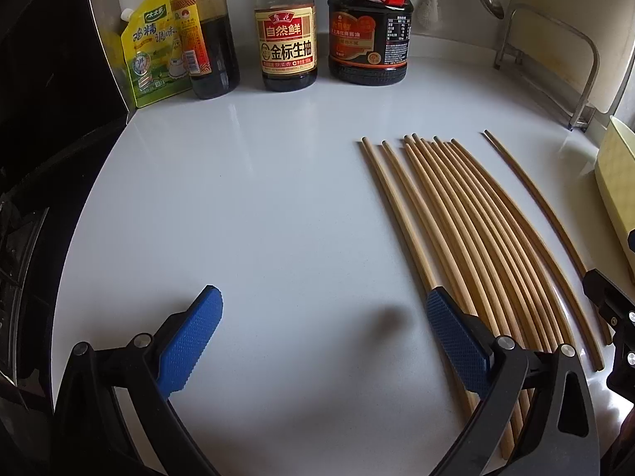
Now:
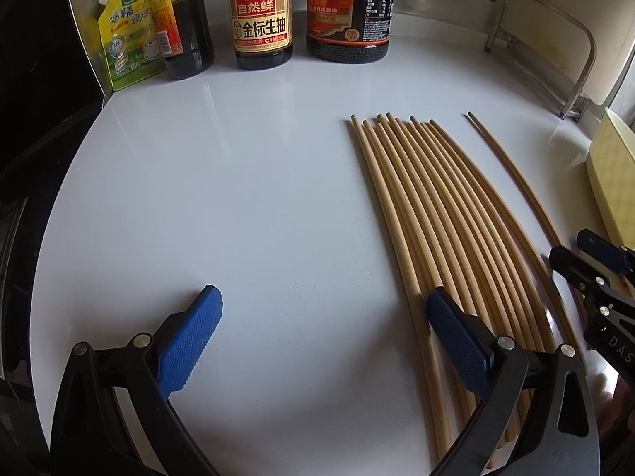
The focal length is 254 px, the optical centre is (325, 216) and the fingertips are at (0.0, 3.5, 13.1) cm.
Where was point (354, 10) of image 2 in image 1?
[375, 34]
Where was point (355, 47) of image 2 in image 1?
[376, 70]
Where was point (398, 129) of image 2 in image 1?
[423, 148]
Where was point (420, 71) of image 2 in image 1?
[437, 91]
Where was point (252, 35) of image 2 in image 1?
[279, 57]
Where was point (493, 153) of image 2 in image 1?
[509, 168]
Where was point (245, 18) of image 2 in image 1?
[273, 41]
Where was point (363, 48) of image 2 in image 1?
[384, 70]
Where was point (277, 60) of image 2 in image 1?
[303, 82]
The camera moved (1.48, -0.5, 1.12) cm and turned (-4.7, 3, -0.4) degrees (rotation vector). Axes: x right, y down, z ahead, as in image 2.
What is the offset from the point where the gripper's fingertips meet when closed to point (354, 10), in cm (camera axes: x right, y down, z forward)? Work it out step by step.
Match in image 1: (375, 34)
Lens distortion: too large to triangulate
Depth ≈ 19.1 cm
Right of the camera ≈ 2.9 cm
Down from the camera ≈ -20.6 cm
From the fingertips = (right, down, depth) − fingertips = (2.9, -20.6, 19.1) − (0.0, 3.5, 13.1) = (2.9, -24.1, 6.0) cm
Between the fingers? no
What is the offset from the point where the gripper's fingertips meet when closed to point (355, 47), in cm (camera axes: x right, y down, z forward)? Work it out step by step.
Match in image 1: (376, 70)
Lens distortion: too large to triangulate
Depth ≈ 22.9 cm
Right of the camera ≈ 3.2 cm
Down from the camera ≈ -18.1 cm
From the fingertips = (right, down, depth) − fingertips = (3.2, -18.1, 22.9) − (0.0, 3.5, 13.1) = (3.2, -21.6, 9.8) cm
Between the fingers? no
